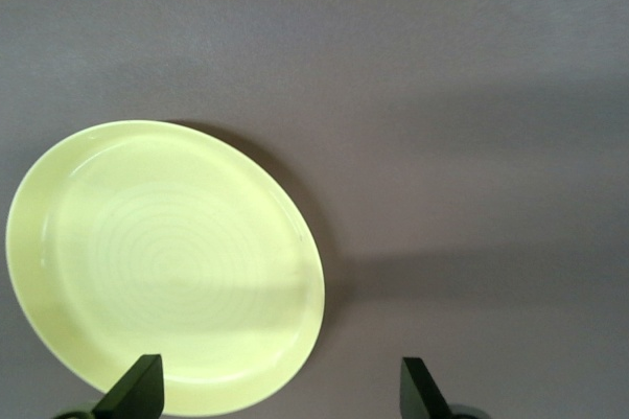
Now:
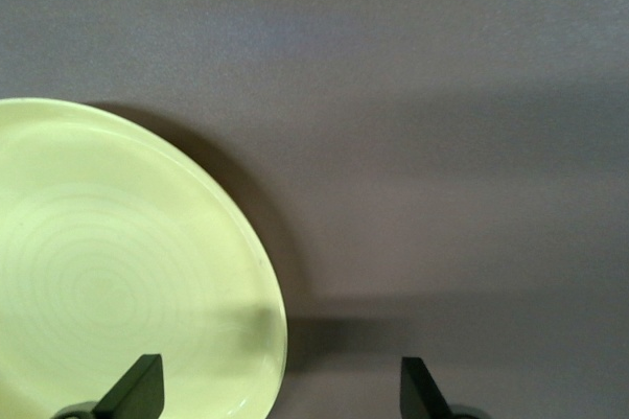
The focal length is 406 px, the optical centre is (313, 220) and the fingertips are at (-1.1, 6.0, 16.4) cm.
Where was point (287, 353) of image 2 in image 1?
[324, 307]
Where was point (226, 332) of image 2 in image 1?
[273, 294]
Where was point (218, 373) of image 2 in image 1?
[267, 326]
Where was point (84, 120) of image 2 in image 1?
[163, 133]
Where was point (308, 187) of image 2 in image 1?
[337, 176]
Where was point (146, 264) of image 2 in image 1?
[210, 243]
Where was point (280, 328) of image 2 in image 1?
[319, 289]
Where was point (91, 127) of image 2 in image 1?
[169, 138]
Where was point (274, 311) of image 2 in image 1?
[313, 276]
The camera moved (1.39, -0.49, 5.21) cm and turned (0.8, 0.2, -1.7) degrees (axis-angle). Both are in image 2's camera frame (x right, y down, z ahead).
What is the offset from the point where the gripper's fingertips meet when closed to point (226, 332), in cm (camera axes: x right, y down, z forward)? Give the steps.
Same point in image 1: (273, 294)
Lens distortion: small
Corrected for the turn = (273, 294) rotated by (-0.8, -0.2, 1.7) degrees = (269, 299)
Parallax in x = 269 − 226 = 43 px
Pixels from centre = 269 − 313 = -44 px
Depth = (focal length × move right − pixels from centre × move ahead) ÷ parallax = (406 × 1.39 − (-44) × 5.21) ÷ 43 = (564.34 − (-229.24)) ÷ 43 = 793.58 ÷ 43 = 18.5 cm
Right of the camera = (x − centre x) × depth ÷ focal length = (226 − 313) × 18.5 ÷ 406 = -4.0 cm
Down from the camera = (y − centre y) × depth ÷ focal length = (332 − 220) × 18.5 ÷ 406 = 5.1 cm
Offset = (right, down, depth) − fingertips = (-4.0, 5.1, 18.5) − (-1.1, 6.0, 16.4) = (-2.9, -0.9, 2.1) cm
Is that point where the fingertips would close? no
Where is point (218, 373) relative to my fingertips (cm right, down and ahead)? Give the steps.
Same point in image 1: (267, 326)
Lens distortion: small
Corrected for the turn = (267, 326) rotated by (-0.8, -0.2, 1.7) degrees = (262, 331)
Parallax in x = 262 − 218 = 44 px
Pixels from centre = 262 − 313 = -51 px
Depth = (focal length × move right − pixels from centre × move ahead) ÷ parallax = (406 × 1.39 − (-51) × 5.21) ÷ 44 = (564.34 − (-265.71)) ÷ 44 = 830.05 ÷ 44 = 18.9 cm
Right of the camera = (x − centre x) × depth ÷ focal length = (218 − 313) × 18.9 ÷ 406 = -4.4 cm
Down from the camera = (y − centre y) × depth ÷ focal length = (373 − 220) × 18.9 ÷ 406 = 7.1 cm
Offset = (right, down, depth) − fingertips = (-4.4, 7.1, 18.9) − (-1.1, 6.0, 16.4) = (-3.3, 1.1, 2.5) cm
Is that point where the fingertips would close? no
